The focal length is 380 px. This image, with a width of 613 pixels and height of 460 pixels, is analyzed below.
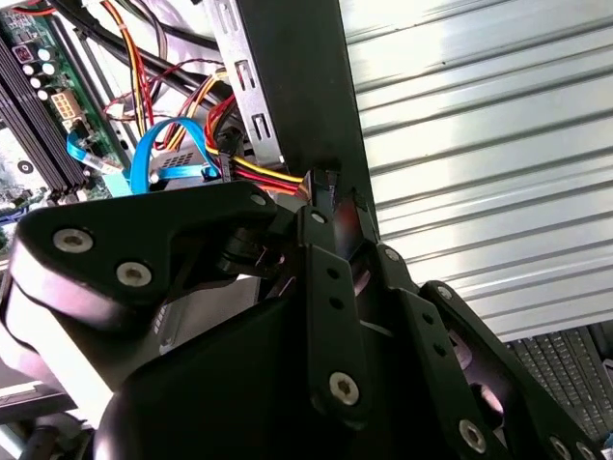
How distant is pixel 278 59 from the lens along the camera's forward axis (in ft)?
0.489

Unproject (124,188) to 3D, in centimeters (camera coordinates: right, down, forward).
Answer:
(-6.8, -1.5, 14.1)

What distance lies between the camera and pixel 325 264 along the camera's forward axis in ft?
0.316

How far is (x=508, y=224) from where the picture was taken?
418mm

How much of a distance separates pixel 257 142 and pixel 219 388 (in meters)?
0.127

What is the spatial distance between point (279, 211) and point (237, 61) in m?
0.071

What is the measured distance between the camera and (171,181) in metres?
0.279

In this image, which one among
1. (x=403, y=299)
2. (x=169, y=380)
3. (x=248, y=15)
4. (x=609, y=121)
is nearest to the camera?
(x=169, y=380)

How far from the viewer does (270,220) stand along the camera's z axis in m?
0.113

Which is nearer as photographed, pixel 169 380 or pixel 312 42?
pixel 169 380

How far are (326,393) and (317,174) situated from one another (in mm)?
108

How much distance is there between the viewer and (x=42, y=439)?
0.528 meters

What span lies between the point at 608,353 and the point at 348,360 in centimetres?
73.0

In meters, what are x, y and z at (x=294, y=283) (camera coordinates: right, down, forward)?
(-0.003, 0.013, 0.097)

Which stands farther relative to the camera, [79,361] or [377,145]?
[377,145]

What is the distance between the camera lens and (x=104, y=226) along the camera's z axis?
7.6 centimetres

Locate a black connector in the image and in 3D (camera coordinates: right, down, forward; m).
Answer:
(318, 184), at (0.005, -0.018, 0.152)

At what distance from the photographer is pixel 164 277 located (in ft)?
0.238
